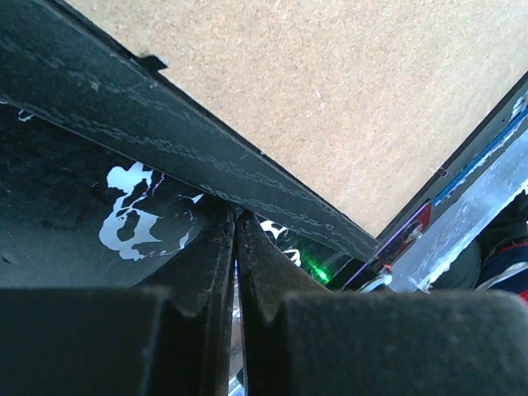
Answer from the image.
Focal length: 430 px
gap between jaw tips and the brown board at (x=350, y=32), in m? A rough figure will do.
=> The fingertips are 0.07 m from the brown board at (x=350, y=32).
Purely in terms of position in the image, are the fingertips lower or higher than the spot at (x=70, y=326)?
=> The fingertips are higher in the image.
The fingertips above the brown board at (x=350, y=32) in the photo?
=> No.
